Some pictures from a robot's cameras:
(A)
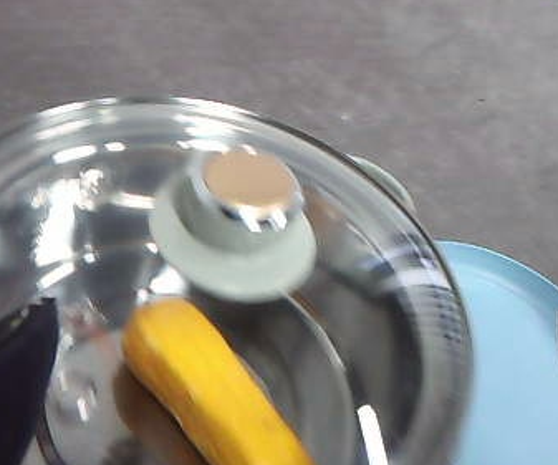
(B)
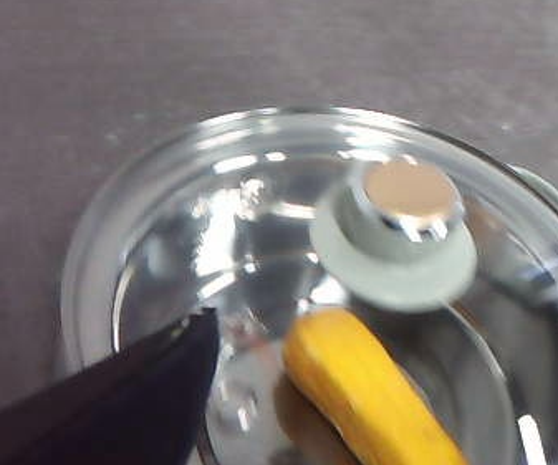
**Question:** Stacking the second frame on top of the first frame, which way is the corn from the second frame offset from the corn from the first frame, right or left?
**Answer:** right

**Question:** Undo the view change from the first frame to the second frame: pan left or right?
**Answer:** right

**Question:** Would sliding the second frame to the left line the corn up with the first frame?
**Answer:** yes

